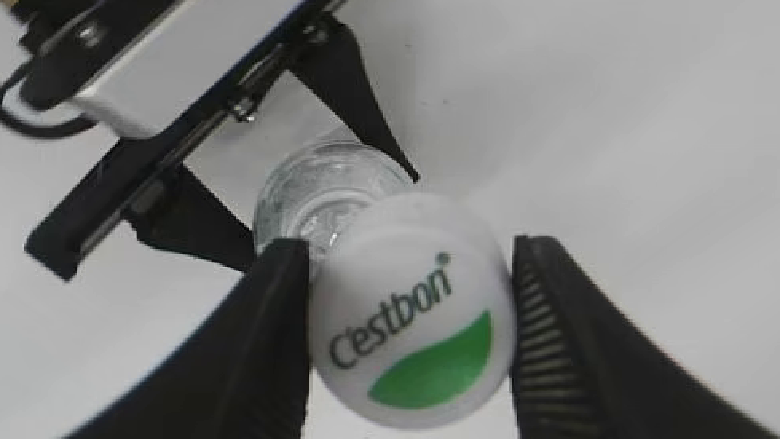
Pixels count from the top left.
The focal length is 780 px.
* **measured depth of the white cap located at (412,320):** 10.5 cm
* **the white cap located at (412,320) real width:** 2.8 cm
